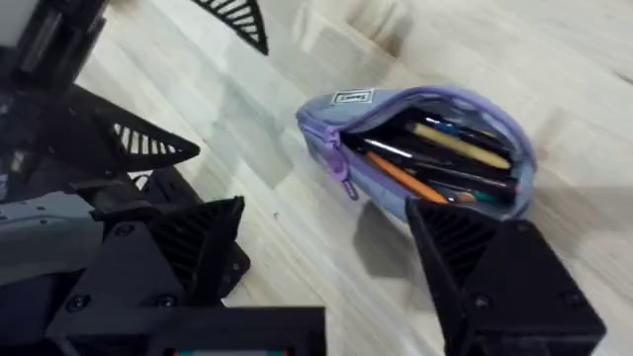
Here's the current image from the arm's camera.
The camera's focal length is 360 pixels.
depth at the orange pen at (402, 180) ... 30.8 cm.
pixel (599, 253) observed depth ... 29.4 cm.
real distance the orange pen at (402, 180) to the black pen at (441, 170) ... 3.8 cm.
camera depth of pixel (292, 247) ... 42.0 cm.
